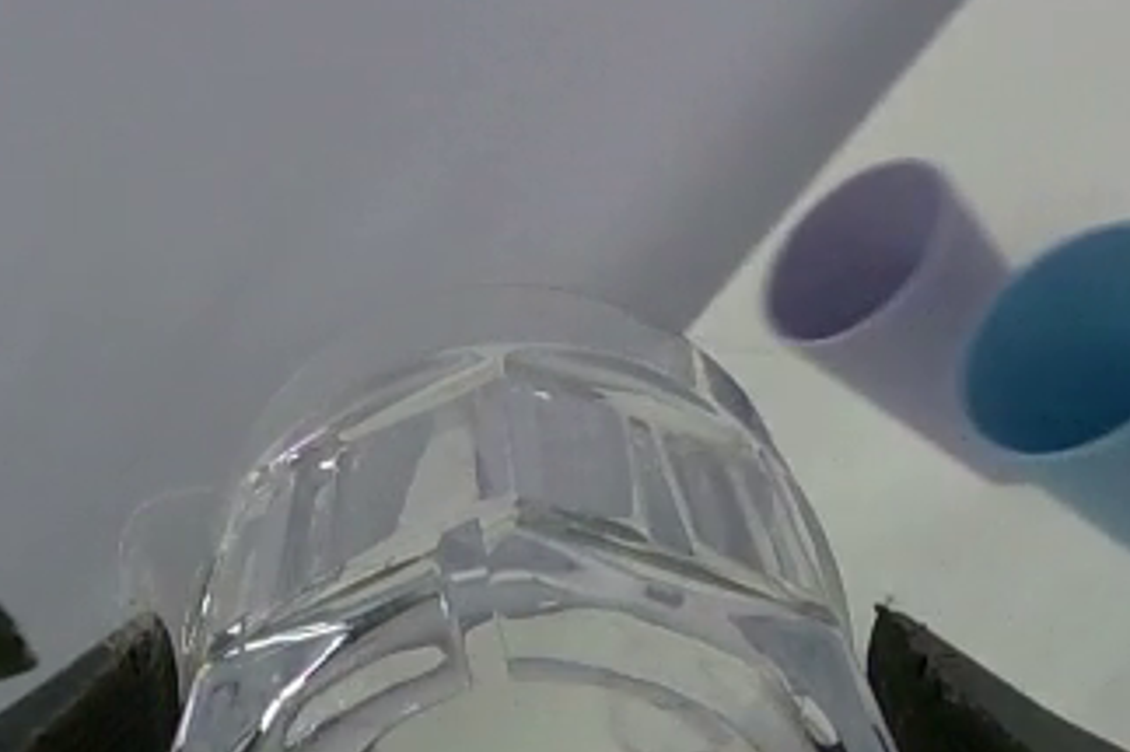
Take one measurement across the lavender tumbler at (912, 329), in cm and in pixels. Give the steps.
Real size: about 7.6 cm
Opposite edges: (866, 398), (981, 226)
Size in pixels = sqrt((981 - 866)^2 + (398 - 226)^2) = 207 px
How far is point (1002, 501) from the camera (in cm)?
57.0
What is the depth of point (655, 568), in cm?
11.2
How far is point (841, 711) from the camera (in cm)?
11.4
